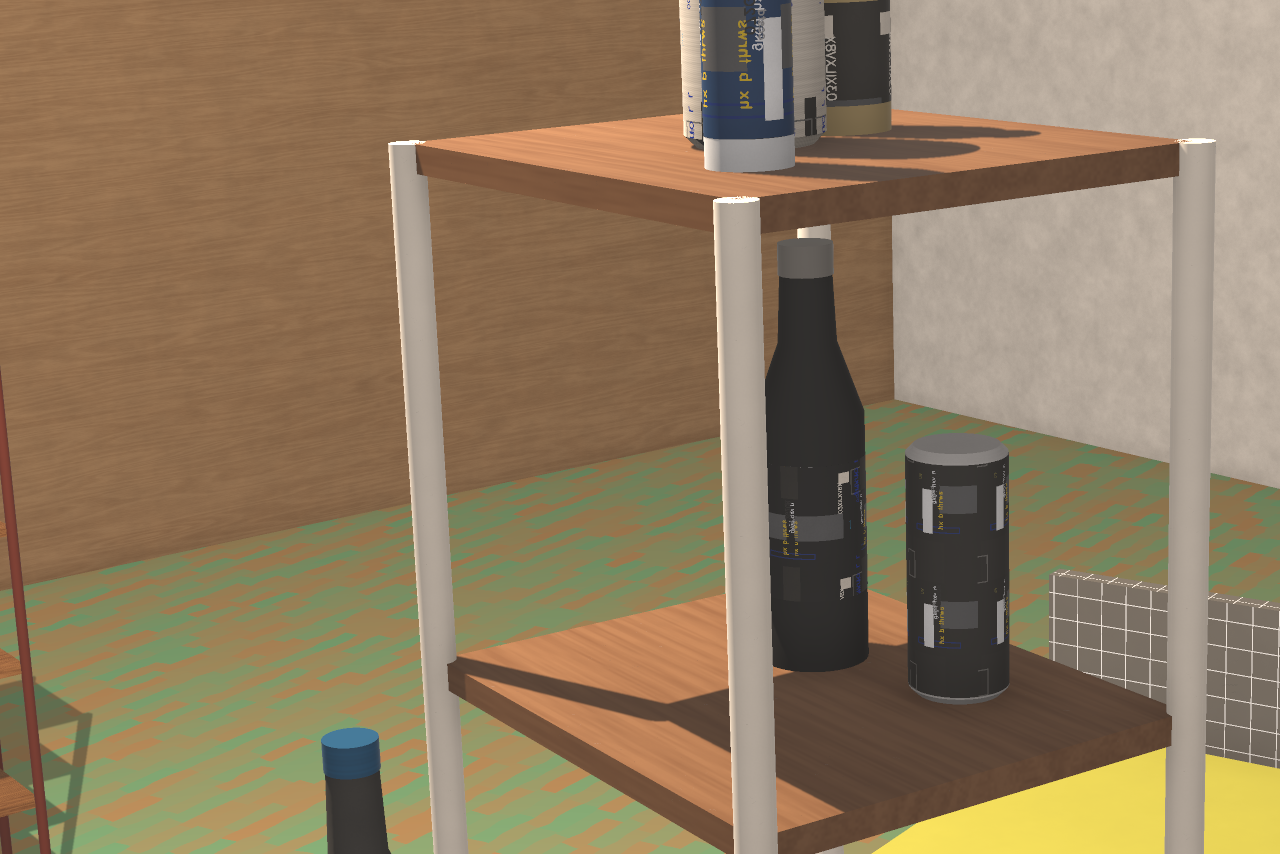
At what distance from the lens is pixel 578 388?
550.3cm

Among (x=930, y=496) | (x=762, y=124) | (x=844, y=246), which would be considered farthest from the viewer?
(x=844, y=246)

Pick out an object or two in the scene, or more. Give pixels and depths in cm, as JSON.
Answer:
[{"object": "bottle", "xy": [814, 475], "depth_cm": 125.7}]

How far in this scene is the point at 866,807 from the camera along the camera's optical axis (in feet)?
3.608

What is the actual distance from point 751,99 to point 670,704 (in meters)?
0.340

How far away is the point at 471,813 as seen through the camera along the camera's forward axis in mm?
3530

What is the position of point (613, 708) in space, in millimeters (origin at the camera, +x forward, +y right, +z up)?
(1240, -14, -148)

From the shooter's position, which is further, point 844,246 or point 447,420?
point 844,246

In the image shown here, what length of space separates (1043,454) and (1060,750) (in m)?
4.384

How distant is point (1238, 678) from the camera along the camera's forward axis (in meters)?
1.929

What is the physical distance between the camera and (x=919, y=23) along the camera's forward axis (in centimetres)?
578.5

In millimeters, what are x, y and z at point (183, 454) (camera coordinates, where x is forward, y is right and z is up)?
(4935, -954, -57)

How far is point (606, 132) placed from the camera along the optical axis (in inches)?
50.10

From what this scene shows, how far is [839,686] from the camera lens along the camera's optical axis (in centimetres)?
126.0

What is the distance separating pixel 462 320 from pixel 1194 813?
415.9cm

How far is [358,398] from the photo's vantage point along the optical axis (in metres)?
5.161

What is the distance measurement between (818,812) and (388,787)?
2619 millimetres

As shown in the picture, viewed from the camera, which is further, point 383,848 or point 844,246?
point 844,246
